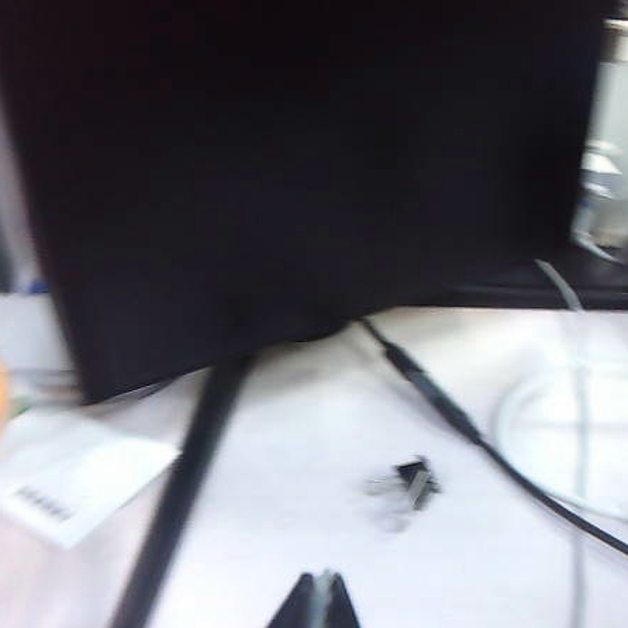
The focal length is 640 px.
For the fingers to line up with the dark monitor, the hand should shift 5.6 cm to the left.
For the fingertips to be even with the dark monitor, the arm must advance 23.9 cm.
